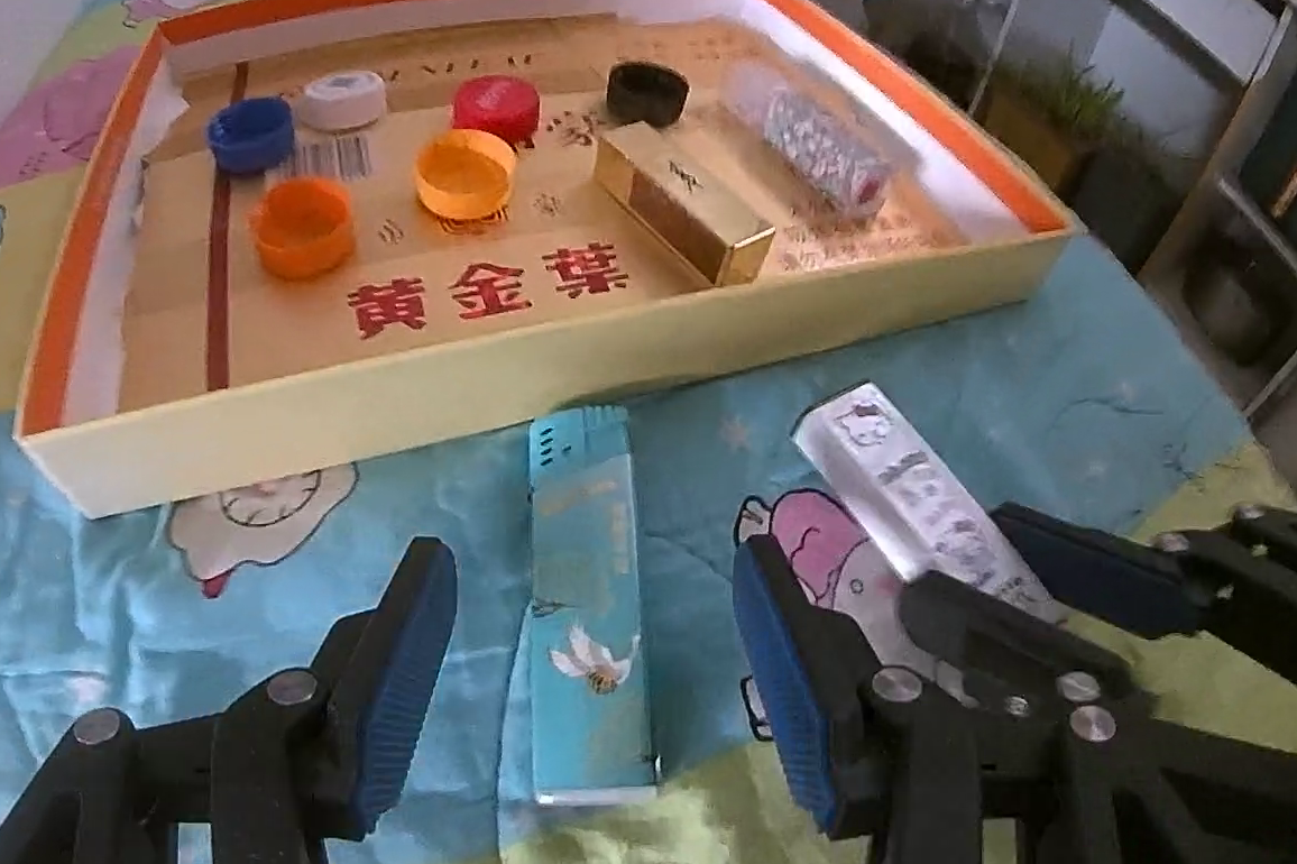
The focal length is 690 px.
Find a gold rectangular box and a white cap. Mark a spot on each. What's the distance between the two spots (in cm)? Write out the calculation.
Gold rectangular box: pixel (647, 169), depth ≈ 19.4 cm
White cap: pixel (348, 99), depth ≈ 20.8 cm
Gap in the image plane ≈ 10.4 cm
Depth gap = 20.8 - 19.4 = 1.4 cm
Straight-line distance = √(gap in the image plane² + depth gap²) = √(10.4² + 1.4²) = 10.5 cm
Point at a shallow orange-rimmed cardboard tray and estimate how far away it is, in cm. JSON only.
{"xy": [180, 373], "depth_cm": 15.4}
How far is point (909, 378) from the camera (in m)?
0.18
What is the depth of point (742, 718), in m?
0.12
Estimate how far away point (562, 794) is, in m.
0.11
